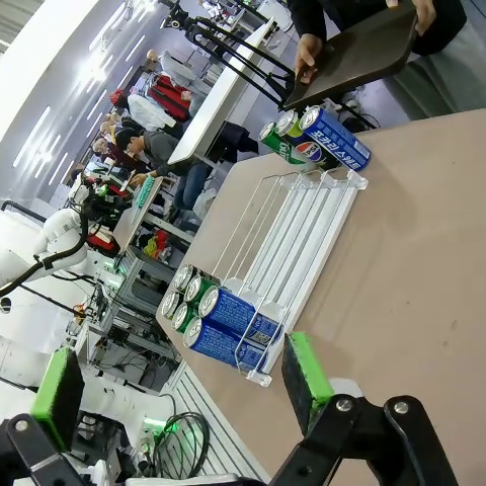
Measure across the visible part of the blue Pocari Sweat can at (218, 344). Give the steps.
Physical size ~ 13.5 cm
Opposite edges: (186, 328), (261, 365)
Size in pixels = sqrt((261 - 186)**2 + (365 - 328)**2) = 84 px
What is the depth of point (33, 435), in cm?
9.0
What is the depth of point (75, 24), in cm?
367.5
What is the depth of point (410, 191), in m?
0.467
